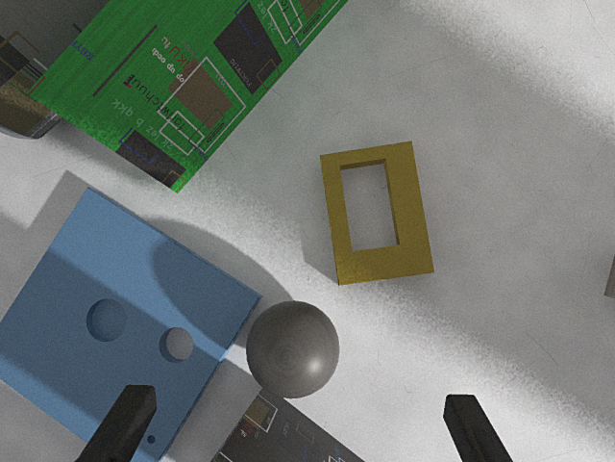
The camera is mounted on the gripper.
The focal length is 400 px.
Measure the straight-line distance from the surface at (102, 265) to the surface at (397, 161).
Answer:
16.0 centimetres.
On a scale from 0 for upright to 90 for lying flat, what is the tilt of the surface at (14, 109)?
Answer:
15°.
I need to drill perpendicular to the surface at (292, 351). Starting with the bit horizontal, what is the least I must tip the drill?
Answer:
81°.
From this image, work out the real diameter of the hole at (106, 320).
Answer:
2.2 centimetres.
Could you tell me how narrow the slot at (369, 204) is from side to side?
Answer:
2.3 centimetres.
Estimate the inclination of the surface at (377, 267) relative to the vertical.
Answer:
90°.
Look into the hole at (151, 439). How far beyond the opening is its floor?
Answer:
0.3 centimetres.
